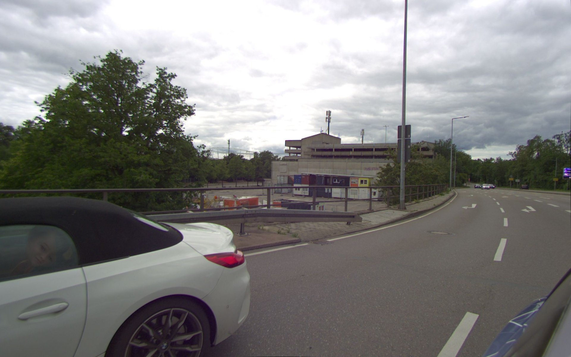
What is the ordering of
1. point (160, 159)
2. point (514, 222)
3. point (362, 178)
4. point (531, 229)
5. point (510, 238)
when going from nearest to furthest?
1. point (510, 238)
2. point (531, 229)
3. point (514, 222)
4. point (160, 159)
5. point (362, 178)

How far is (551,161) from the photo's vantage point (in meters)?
79.4

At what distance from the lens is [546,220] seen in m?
11.7

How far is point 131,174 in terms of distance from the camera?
14068 mm

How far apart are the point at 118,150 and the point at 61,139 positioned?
3347 millimetres

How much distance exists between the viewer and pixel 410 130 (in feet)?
44.8

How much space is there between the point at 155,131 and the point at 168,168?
464 centimetres

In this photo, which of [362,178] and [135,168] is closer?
[135,168]

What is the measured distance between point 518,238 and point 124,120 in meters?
17.9

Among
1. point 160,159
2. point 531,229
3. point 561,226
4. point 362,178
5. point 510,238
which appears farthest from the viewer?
point 362,178

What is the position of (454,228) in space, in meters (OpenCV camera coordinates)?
(5.50, 1.64, 9.41)

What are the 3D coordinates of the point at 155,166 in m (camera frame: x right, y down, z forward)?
(-7.04, -0.47, 16.46)

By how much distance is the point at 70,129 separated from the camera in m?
15.2

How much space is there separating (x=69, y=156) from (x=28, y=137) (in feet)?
30.3

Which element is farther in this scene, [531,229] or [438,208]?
[438,208]

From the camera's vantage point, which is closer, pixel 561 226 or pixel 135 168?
pixel 561 226

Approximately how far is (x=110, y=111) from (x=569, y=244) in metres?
18.9

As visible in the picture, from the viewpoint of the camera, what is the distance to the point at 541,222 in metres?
11.3

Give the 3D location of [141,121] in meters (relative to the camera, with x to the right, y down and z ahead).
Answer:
(-7.23, -2.68, 15.25)

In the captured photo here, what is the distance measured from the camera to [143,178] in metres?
13.4

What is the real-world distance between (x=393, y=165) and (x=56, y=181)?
31.0 meters

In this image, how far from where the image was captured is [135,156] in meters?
14.4

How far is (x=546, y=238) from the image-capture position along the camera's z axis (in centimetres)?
795
